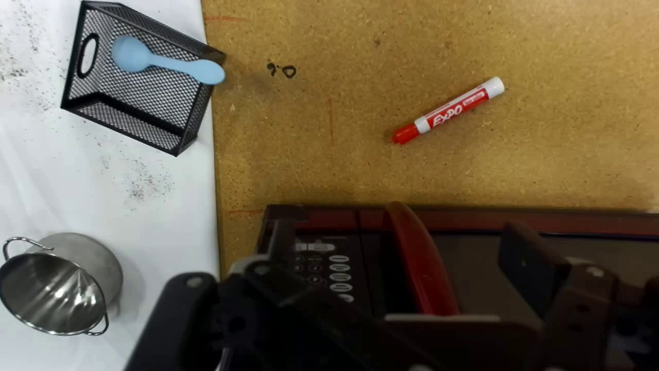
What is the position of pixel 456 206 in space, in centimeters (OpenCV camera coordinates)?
(15.2, 2.3, 45.1)

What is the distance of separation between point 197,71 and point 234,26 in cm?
7.8

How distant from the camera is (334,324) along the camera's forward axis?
86mm

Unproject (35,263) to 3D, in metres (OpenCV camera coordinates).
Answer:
(-0.347, 0.090, 0.447)

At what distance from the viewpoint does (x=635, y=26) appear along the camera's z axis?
0.37 metres

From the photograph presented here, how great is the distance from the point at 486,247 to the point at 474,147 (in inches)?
4.72

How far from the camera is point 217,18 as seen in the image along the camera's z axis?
37.0cm

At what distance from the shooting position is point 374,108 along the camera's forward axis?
0.40m

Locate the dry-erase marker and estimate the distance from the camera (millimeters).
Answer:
[448, 111], 389 millimeters

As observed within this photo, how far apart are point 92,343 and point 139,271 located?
0.485 feet

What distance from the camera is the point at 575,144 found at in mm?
420

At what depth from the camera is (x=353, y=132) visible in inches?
16.32

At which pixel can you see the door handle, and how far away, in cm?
(419, 262), 26.4 cm

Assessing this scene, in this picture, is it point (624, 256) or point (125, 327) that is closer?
point (624, 256)

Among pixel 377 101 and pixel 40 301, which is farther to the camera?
pixel 40 301

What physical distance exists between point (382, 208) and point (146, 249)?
11.57 inches

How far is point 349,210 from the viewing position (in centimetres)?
41.3

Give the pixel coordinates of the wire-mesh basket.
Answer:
[139,121]

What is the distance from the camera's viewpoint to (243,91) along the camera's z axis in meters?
0.40
